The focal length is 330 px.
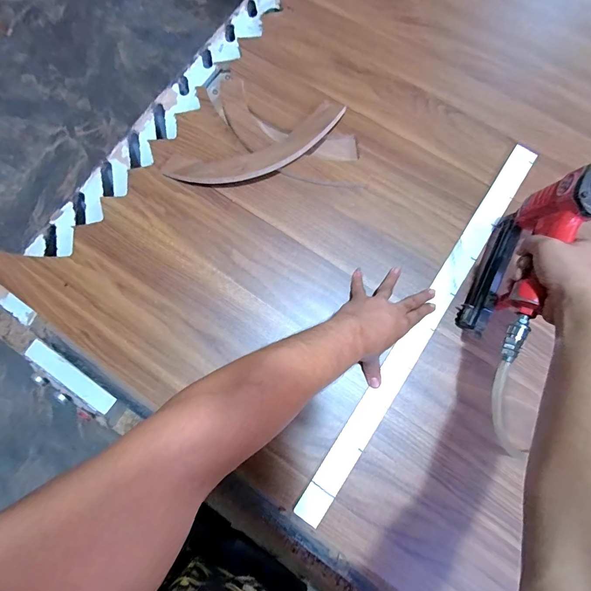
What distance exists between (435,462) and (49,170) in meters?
2.073

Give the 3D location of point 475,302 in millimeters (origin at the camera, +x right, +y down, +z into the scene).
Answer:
(281, 11, 515)

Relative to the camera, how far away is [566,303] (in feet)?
1.164

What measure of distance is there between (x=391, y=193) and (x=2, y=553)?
624mm

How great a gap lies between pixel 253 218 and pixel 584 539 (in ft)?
1.806

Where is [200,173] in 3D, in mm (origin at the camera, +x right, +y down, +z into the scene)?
(-172, -219, 596)

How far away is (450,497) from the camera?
492 millimetres

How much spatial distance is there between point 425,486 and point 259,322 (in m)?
0.356

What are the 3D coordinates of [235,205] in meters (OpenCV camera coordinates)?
(-0.108, -0.161, 0.595)

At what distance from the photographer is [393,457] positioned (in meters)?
0.506

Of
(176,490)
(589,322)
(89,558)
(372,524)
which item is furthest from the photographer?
(372,524)

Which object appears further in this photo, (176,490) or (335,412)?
(335,412)

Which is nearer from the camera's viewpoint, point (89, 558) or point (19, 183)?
point (89, 558)

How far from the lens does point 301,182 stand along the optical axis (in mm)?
596

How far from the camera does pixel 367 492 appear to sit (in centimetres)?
49.7

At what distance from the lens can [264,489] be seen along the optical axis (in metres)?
0.524

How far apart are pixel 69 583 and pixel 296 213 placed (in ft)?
1.718

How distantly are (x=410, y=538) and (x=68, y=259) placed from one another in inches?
27.97

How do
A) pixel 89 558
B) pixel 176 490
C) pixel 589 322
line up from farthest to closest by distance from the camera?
1. pixel 589 322
2. pixel 176 490
3. pixel 89 558

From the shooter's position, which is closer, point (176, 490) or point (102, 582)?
point (102, 582)

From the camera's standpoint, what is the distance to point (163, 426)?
0.755 feet

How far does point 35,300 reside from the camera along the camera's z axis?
1.930 feet

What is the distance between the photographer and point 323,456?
19.90 inches
